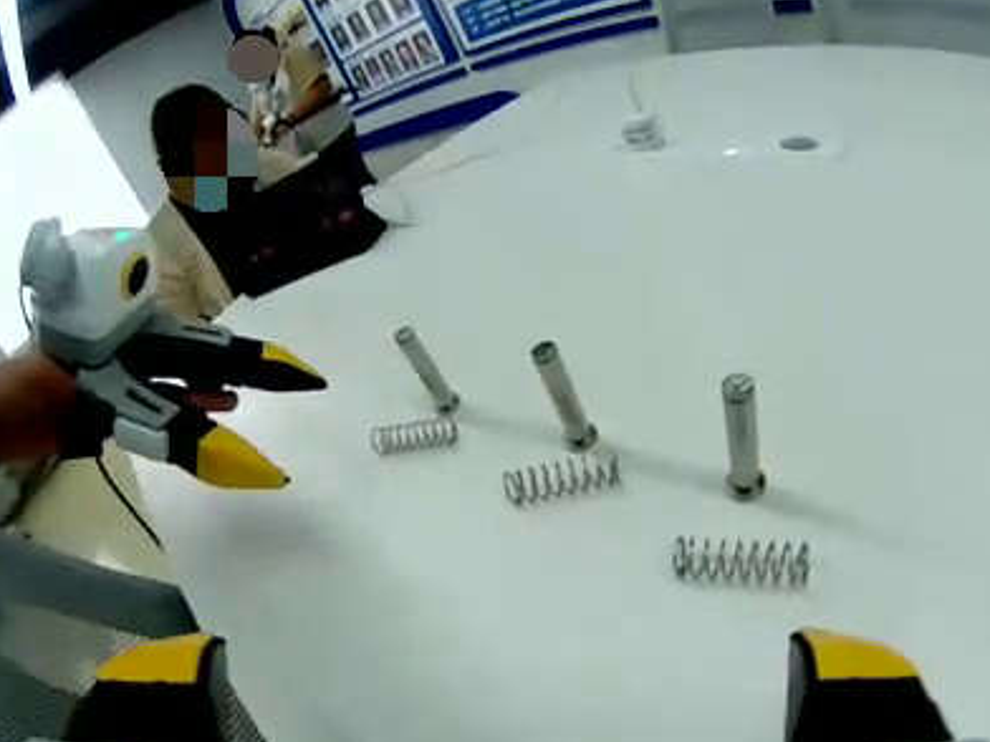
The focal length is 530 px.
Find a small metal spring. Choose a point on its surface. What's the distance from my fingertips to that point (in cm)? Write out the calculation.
Where the fingertips would meet: at (525, 635), depth ~ 12.5 cm
Small metal spring: at (592, 473), depth ~ 23.9 cm
Ahead = object depth - fingertip depth = 23.9 - 12.5 = 11.4 cm
Right of the fingertips ~ 3.4 cm
Down from the fingertips ~ -2.5 cm
Distance = sqrt(ahead**2 + right**2 + down**2) = sqrt(11.4**2 + 3.4**2 + (-2.5)**2) = 12.2 cm
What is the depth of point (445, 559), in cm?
23.5
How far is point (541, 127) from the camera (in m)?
0.75
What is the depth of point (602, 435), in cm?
25.5
